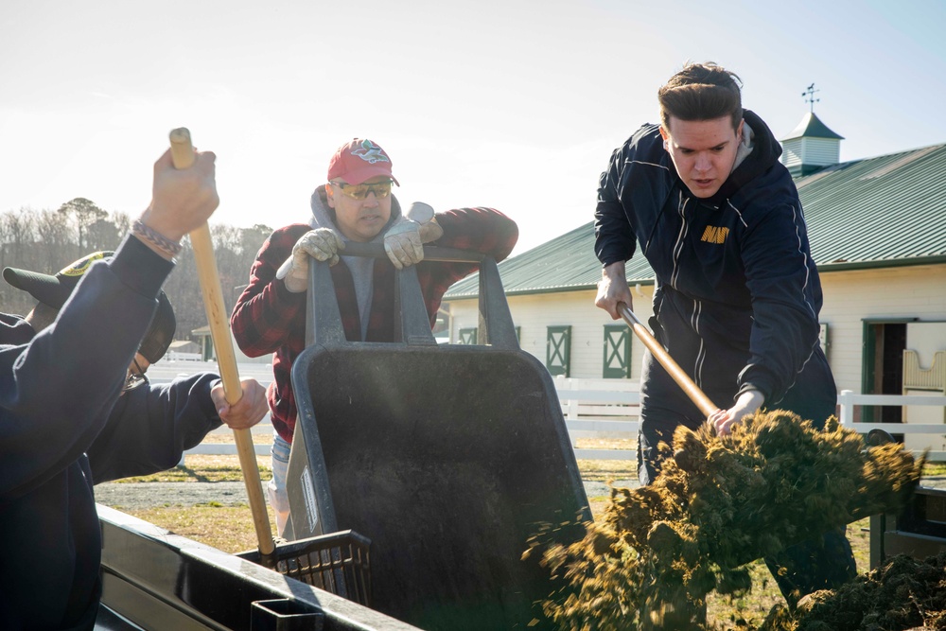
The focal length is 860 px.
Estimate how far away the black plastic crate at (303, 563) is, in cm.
204.5
